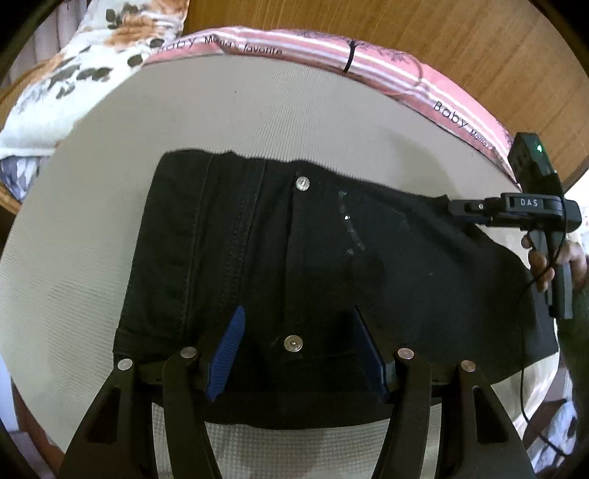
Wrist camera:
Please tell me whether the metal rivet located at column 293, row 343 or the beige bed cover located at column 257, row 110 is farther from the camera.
The beige bed cover, I'd say.

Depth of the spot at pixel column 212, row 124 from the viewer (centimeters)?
22.1 cm or so.

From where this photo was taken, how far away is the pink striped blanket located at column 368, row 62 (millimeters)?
Roughly 290 mm from the viewpoint.

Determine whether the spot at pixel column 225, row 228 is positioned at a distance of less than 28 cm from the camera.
yes

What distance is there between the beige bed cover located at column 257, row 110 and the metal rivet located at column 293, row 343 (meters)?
~0.263 m

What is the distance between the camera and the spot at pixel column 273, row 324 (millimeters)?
Depth: 133 mm.

